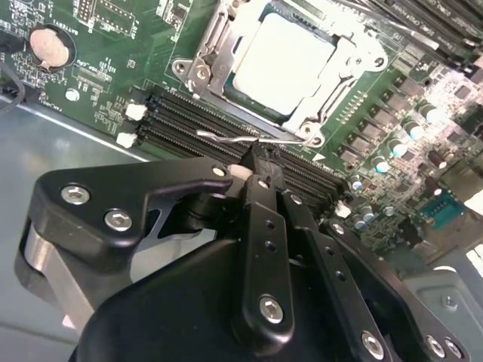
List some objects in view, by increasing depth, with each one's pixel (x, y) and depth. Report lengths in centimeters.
- green motherboard: [121, 46]; 16.2 cm
- cylindrical capacitor: [432, 114]; 16.9 cm
- cylindrical capacitor: [413, 129]; 17.5 cm
- cylindrical capacitor: [398, 148]; 18.2 cm
- cylindrical capacitor: [436, 158]; 18.7 cm
- cylindrical capacitor: [380, 164]; 19.0 cm
- cylindrical capacitor: [431, 183]; 20.0 cm
- cylindrical capacitor: [355, 183]; 20.0 cm
- cylindrical capacitor: [367, 213]; 21.6 cm
- cylindrical capacitor: [389, 211]; 22.0 cm
- cylindrical capacitor: [359, 224]; 22.1 cm

